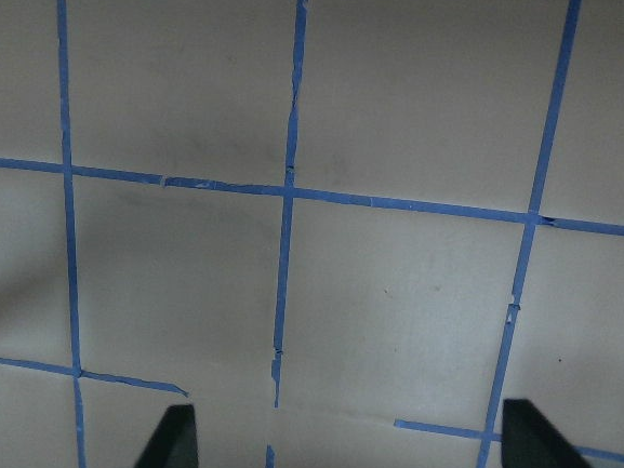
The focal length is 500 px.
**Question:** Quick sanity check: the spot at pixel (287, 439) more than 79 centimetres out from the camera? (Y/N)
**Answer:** N.

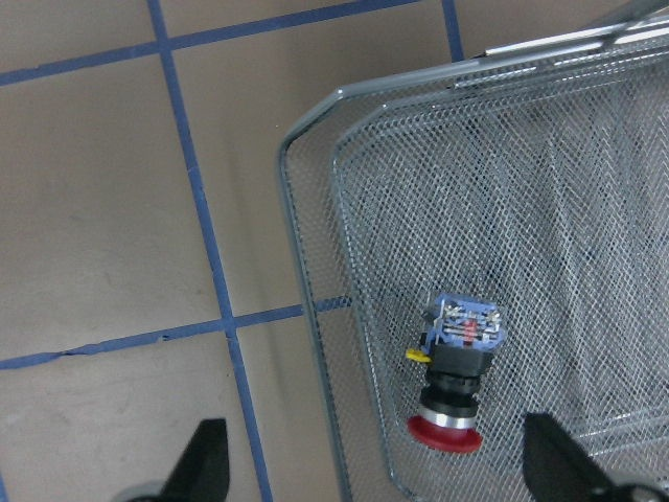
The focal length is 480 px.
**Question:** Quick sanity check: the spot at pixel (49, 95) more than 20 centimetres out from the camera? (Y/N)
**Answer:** Y.

